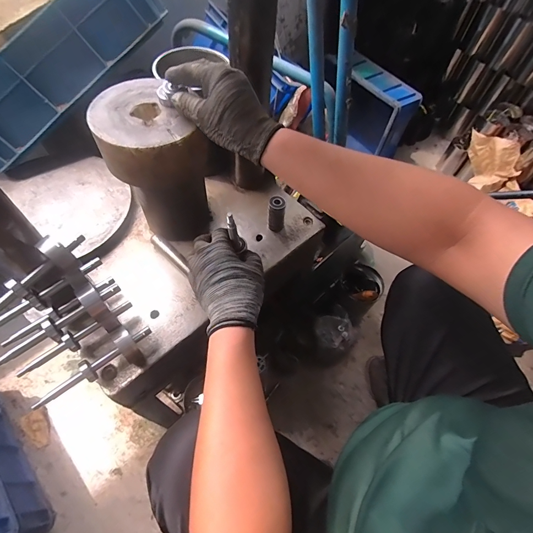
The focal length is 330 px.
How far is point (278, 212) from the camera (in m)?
0.580
